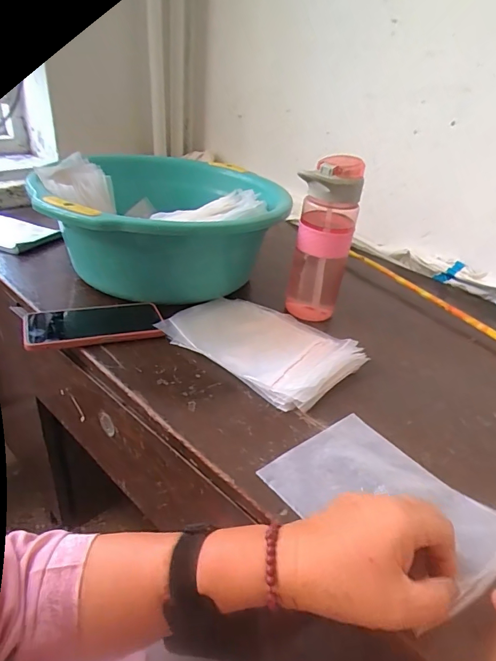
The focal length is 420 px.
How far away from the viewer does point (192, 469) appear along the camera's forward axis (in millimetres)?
404

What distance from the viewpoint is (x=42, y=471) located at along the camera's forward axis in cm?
104.8

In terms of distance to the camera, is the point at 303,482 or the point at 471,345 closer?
the point at 303,482

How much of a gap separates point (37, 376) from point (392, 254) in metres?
0.68

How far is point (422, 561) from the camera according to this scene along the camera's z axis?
31.3 centimetres

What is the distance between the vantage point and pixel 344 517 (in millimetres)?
297

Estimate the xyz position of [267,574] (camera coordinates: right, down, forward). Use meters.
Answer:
(0.012, 0.155, 0.269)

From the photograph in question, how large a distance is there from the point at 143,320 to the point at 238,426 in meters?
0.24

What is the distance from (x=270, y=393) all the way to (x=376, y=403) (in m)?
0.13

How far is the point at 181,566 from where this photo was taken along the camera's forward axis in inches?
11.63

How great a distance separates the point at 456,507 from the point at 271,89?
834 millimetres

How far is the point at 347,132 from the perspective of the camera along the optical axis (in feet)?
3.29

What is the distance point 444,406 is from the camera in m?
0.50

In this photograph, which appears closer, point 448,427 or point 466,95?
point 448,427

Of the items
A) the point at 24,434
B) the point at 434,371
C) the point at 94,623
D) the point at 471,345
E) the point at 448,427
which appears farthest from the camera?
the point at 24,434

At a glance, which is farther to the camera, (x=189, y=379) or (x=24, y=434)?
(x=24, y=434)

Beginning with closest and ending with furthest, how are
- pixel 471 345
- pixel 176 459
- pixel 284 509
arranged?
pixel 284 509 < pixel 176 459 < pixel 471 345

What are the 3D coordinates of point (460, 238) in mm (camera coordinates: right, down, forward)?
(404, -175, 805)

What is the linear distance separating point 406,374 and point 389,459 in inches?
6.80

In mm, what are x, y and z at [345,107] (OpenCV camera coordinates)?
(218, -498, 946)

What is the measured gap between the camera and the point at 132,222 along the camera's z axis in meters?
0.47

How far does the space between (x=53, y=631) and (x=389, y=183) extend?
87.4 cm

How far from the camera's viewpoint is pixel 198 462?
392mm
